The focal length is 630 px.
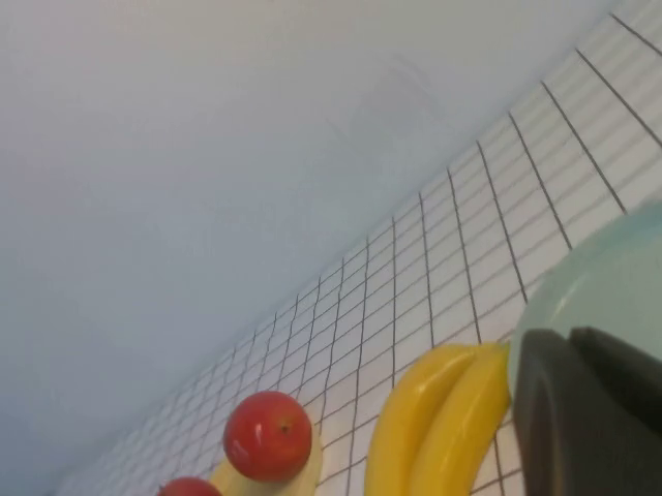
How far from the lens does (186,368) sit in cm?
95.4

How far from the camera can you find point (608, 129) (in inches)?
22.83

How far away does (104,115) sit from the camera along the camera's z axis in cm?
75.3

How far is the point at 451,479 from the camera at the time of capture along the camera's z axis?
1.329ft

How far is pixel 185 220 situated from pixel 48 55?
0.808 feet

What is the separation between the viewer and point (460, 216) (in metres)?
0.70

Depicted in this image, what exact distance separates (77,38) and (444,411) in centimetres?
57.6

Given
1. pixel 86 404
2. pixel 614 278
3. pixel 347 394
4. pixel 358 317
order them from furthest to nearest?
pixel 86 404
pixel 358 317
pixel 347 394
pixel 614 278

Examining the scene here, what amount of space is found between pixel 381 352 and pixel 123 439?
61.4 cm

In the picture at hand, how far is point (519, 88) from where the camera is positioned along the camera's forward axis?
0.74m

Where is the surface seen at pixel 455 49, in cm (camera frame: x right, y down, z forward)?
(14.3, -24.0, 71.2)

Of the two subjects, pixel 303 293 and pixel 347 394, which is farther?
pixel 303 293

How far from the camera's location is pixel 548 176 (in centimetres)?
60.9

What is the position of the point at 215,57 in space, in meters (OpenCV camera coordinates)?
(-0.128, -0.232, 0.716)

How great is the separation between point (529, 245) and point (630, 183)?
96 mm

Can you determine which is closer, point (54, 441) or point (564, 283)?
point (564, 283)

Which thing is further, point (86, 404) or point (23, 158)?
point (86, 404)

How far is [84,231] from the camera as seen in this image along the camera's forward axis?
83.4 cm

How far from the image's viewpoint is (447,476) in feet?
1.33

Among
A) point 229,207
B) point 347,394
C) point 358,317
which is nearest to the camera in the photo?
point 347,394

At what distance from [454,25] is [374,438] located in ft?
1.53

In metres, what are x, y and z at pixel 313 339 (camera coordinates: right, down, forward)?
(-0.019, 0.097, 0.780)

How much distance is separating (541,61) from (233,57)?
354 mm
